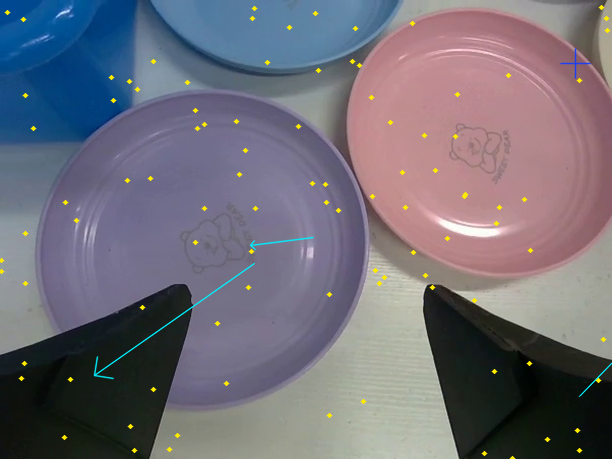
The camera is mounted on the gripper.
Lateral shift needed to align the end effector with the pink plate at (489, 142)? right by 12.8 centimeters
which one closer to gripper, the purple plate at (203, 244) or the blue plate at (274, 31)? the purple plate
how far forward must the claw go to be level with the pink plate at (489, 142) around 16.8 centimeters
